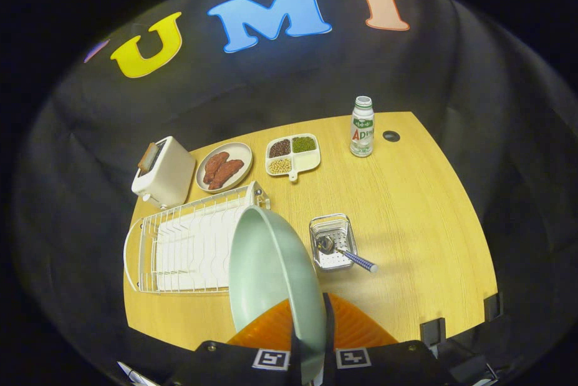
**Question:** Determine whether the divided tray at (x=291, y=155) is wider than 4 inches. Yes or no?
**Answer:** Yes.

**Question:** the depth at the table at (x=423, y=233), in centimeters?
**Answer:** Approx. 41.1 centimeters.

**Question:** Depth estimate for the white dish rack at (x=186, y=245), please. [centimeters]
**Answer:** Approx. 45.6 centimeters.

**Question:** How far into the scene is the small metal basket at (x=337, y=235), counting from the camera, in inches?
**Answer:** Approx. 15.6 inches.

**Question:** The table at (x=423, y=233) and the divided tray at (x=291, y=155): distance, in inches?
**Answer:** Approx. 15.8 inches.

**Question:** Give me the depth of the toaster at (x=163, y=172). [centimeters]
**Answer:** Approx. 42.9 centimeters.

